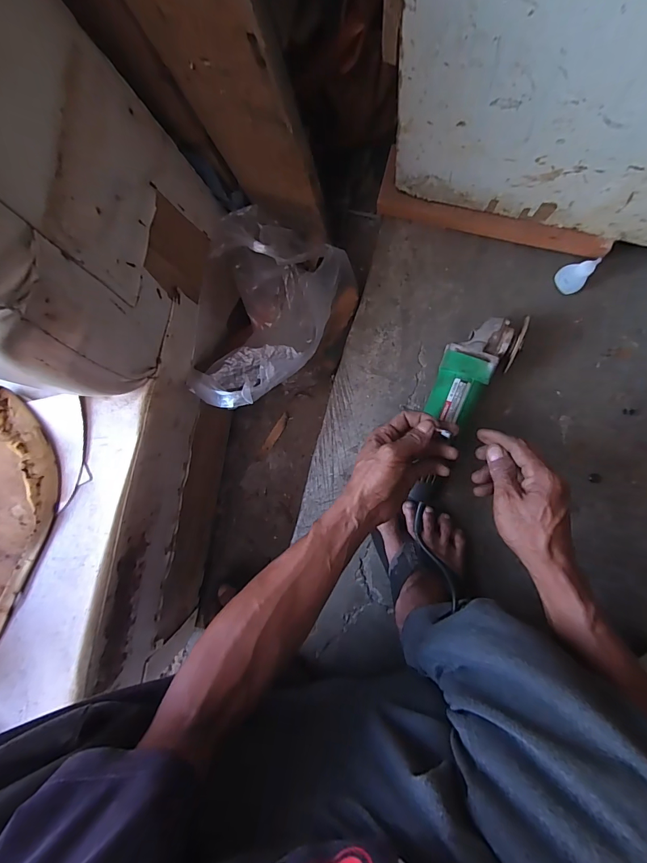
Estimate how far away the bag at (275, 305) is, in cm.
50.2
